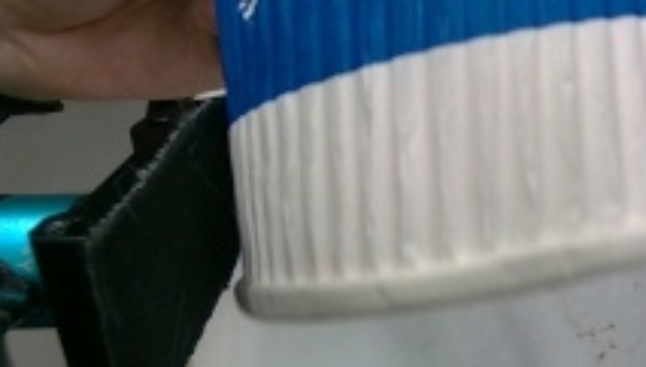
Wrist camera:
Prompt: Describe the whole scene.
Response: A ribbed cup-like object with a blue upper part and a white lower part fills much of the view, above a pale surface. To its left is a flat black gripper part with a shiny teal piece behind it. Part of a person's hand is visible at the upper left, and the image is somewhat blurry.

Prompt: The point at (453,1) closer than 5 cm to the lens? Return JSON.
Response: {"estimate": false}

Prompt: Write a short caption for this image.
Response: A hand near a ribbed blue and white cup beside a black gripper jaw.

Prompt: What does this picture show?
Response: It shows a close-up of a ribbed, cup-like object, blue above and white below, next to a black gripper part, with part of a hand at the upper left.

